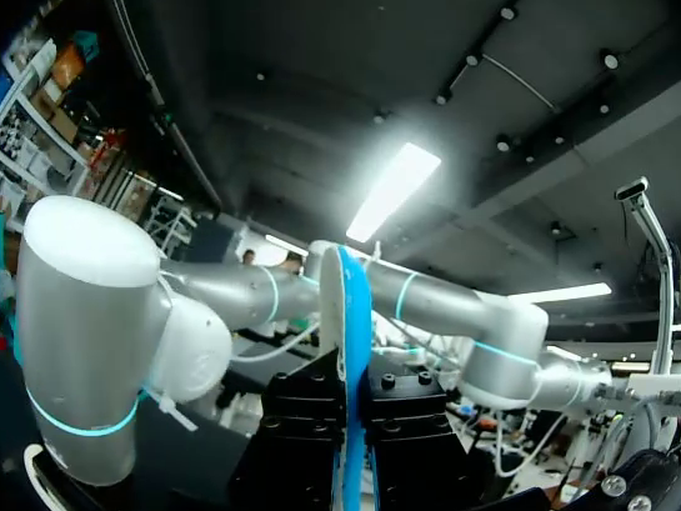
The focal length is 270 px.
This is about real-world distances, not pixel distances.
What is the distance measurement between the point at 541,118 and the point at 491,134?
56.2 cm

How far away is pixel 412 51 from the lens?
1.59 meters

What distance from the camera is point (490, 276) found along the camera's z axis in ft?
15.56

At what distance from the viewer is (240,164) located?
173.97 inches

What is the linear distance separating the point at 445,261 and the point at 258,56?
4646 millimetres

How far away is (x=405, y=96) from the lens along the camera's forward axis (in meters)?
2.08

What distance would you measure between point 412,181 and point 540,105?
4.449 feet

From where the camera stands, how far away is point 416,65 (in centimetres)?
170.4

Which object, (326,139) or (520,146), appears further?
(326,139)

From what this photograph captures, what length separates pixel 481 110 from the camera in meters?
1.84

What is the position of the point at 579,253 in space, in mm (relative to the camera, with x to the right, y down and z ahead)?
(3532, -47, 2737)

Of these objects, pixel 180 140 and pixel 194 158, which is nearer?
pixel 180 140

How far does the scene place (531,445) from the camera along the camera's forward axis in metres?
1.96

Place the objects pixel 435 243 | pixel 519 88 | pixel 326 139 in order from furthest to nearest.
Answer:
1. pixel 435 243
2. pixel 326 139
3. pixel 519 88

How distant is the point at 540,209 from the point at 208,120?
15.536ft

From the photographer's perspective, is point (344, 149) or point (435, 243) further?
point (435, 243)

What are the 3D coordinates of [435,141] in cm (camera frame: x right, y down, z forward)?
(97.5, -118.7, 244.7)

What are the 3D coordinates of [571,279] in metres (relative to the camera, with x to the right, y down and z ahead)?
(3.452, 0.352, 2.830)

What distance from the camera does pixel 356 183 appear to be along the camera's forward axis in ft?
11.97

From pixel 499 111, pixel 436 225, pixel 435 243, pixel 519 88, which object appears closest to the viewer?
pixel 519 88

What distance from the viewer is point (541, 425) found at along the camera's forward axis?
2067 millimetres

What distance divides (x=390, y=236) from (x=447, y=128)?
2.80m

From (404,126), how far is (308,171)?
184.6 centimetres
